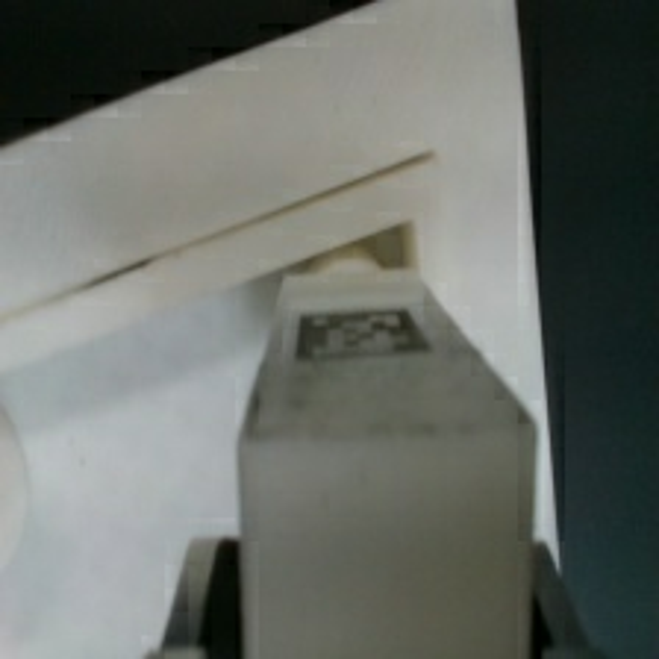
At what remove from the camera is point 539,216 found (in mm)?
135

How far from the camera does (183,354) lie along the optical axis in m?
0.135

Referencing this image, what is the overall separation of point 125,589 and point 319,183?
0.097 meters

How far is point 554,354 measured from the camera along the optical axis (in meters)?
0.140

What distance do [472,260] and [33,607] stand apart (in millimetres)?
143

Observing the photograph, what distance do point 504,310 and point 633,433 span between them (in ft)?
0.217

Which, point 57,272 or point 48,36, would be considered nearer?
point 57,272

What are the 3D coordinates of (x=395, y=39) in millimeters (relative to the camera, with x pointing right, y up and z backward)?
(13, 35, -102)

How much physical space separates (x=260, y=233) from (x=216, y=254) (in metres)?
0.010

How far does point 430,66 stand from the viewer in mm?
103

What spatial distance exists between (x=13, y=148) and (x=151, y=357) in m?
0.046

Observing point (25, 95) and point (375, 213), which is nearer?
point (375, 213)

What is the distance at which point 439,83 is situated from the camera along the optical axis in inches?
4.06

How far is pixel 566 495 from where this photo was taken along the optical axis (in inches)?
5.77

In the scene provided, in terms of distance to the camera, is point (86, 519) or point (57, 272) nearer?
point (57, 272)

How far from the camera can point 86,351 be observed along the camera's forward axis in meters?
0.134

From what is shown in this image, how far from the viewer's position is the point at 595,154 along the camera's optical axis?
0.436ft

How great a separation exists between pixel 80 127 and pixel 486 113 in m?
0.090

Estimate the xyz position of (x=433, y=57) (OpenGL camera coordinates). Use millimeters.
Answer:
(22, 33, -102)

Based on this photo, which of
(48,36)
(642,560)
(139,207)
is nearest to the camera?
(139,207)

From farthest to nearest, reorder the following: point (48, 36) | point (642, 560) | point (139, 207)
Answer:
point (642, 560), point (48, 36), point (139, 207)

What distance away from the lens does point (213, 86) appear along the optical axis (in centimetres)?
10.2

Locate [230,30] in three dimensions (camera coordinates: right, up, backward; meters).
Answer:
(-0.028, 0.045, -0.127)
